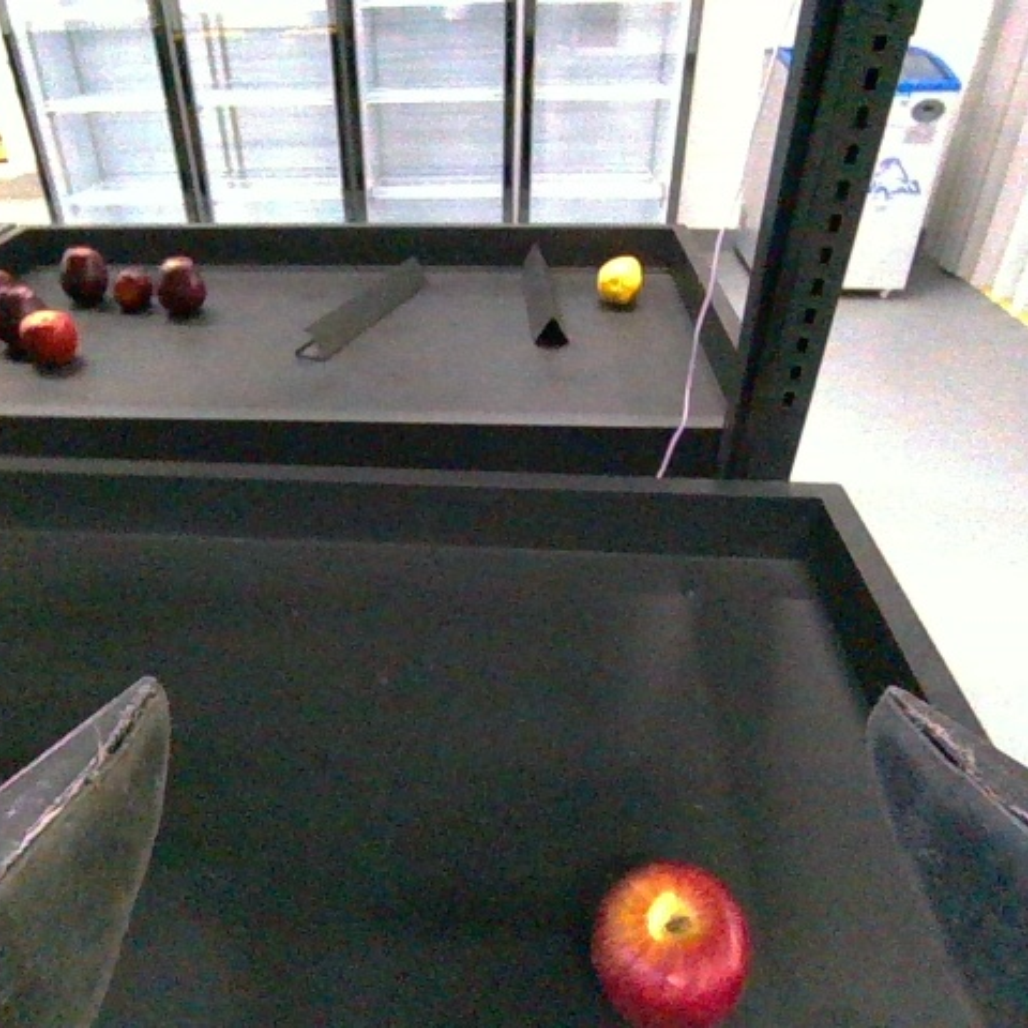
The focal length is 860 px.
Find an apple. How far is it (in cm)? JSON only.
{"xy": [669, 943], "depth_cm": 41.7}
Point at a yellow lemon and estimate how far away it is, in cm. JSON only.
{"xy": [620, 277], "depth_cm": 132.2}
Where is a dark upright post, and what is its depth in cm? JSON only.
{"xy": [812, 236], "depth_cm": 65.4}
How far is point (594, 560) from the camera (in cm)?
79.4
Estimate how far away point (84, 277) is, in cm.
136.5
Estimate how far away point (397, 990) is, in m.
0.464
